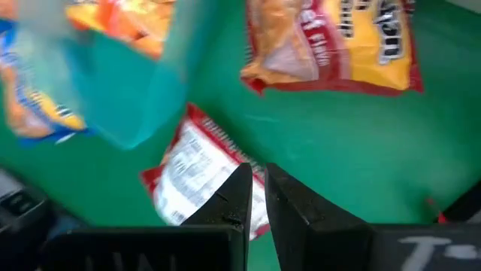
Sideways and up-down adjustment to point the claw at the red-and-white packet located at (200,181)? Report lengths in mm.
left 42 millimeters, down 51 millimeters
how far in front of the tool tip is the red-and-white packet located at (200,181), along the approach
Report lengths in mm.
77 millimeters
